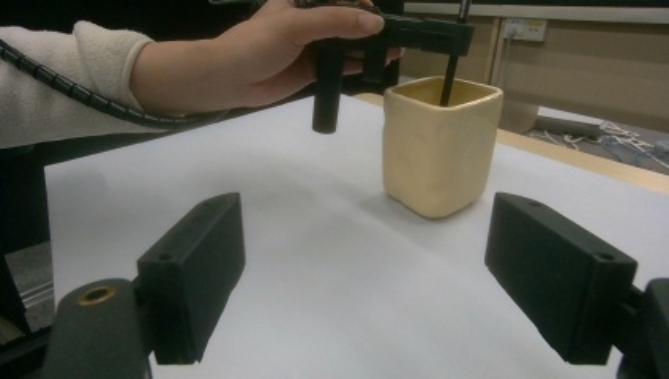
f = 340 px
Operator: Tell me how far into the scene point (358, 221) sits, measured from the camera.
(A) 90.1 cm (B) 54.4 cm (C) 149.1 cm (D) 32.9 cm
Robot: (D)
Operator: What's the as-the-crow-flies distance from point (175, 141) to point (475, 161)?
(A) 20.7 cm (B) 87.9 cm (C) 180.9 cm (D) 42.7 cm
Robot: (D)
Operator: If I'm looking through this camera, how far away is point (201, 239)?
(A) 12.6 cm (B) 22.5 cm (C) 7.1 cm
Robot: (C)
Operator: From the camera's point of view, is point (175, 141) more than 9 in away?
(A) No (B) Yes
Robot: (B)
